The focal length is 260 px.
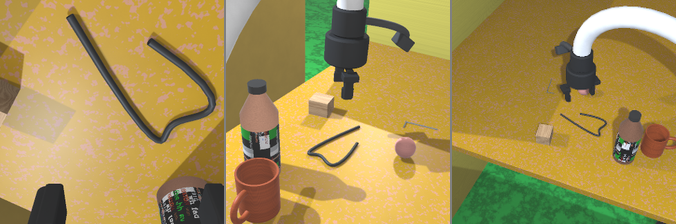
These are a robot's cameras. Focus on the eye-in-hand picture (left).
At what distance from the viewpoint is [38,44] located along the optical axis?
20.4 cm

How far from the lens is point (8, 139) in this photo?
0.262 m

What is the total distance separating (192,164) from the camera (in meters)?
0.288

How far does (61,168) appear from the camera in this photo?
28.8 centimetres

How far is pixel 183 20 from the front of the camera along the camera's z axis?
0.639ft

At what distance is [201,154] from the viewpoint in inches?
11.01

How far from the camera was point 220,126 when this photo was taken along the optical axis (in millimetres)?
257

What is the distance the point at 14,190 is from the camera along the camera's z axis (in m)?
0.307
